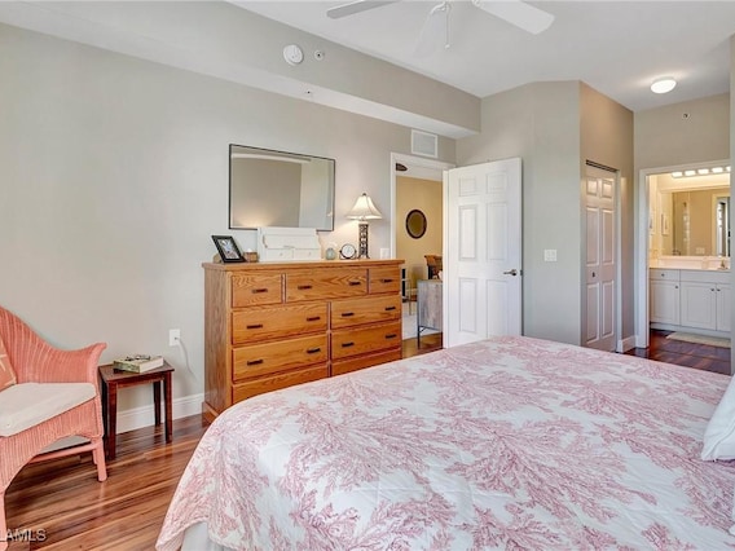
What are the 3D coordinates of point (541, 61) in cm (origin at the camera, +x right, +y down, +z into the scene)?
(145, -179, 361)

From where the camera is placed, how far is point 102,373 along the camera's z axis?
8.35 feet

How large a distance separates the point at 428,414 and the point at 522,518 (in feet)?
1.75

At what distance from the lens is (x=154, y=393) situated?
2824 mm

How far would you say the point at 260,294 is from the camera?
2848mm

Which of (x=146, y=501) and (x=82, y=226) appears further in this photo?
(x=82, y=226)

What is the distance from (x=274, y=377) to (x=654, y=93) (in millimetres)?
4522

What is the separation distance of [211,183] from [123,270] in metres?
0.84

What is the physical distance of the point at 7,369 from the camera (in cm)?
218

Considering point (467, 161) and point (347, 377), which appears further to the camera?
point (467, 161)

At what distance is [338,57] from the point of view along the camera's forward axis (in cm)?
328

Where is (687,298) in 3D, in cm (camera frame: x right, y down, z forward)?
(412, 29, 555)

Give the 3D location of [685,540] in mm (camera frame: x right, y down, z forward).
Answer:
(567, 472, 771)

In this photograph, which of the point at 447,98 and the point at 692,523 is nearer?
the point at 692,523

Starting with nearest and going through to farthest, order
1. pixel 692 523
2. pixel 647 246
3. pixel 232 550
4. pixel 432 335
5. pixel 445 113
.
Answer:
pixel 692 523 < pixel 232 550 < pixel 445 113 < pixel 647 246 < pixel 432 335

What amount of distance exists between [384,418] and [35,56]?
9.16 ft

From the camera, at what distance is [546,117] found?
4.09 meters

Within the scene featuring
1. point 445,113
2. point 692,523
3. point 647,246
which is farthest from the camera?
point 647,246

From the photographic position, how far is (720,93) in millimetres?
4303

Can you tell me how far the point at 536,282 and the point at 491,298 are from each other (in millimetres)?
449

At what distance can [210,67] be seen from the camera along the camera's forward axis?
9.55ft

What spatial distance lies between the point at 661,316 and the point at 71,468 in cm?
657

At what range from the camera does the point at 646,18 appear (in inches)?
116
